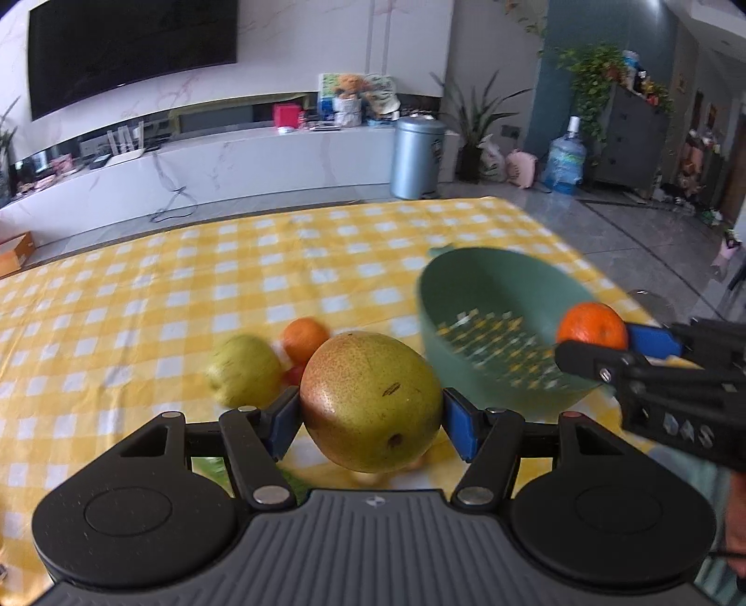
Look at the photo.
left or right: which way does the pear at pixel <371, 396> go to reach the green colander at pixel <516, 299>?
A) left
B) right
B
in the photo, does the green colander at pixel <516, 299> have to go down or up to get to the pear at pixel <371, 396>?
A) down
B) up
A
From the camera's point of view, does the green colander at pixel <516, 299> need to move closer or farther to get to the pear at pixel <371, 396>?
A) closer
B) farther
A
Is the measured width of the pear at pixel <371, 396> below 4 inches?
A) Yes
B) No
A
